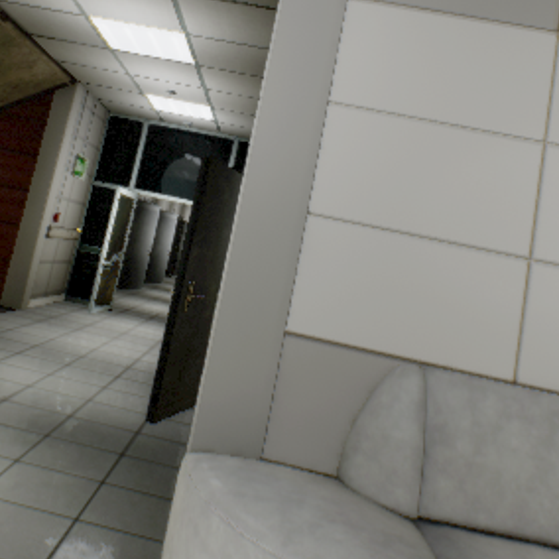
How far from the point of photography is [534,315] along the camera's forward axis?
9.05 ft

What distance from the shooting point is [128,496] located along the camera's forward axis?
3.64m

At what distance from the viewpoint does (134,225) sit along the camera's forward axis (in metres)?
14.0

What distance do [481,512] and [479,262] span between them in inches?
35.8

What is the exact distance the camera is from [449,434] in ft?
8.30

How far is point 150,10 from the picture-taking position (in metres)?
5.12

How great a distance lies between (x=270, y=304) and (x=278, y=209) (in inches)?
15.4

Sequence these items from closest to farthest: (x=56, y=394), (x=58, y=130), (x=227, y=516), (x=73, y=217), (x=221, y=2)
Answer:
(x=227, y=516) < (x=221, y=2) < (x=56, y=394) < (x=58, y=130) < (x=73, y=217)

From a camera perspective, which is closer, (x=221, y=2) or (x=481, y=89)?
(x=481, y=89)

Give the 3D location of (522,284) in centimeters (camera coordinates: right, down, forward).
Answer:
(98, -1, 275)

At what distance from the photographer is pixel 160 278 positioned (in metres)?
18.1

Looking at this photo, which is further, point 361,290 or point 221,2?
point 221,2

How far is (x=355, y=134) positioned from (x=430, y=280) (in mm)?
680

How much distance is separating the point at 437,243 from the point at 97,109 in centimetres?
837

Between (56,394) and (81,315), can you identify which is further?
(81,315)

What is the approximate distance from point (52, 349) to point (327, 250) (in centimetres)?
482

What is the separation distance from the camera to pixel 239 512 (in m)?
2.18

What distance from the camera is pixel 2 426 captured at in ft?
13.7

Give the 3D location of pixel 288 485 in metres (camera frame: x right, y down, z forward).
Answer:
(0.01, 0.67, 2.39)

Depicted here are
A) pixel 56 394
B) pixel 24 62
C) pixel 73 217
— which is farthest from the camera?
pixel 73 217

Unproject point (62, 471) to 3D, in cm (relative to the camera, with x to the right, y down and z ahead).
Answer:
(-123, 102, 374)

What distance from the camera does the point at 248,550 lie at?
6.84ft

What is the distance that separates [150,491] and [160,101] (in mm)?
6368
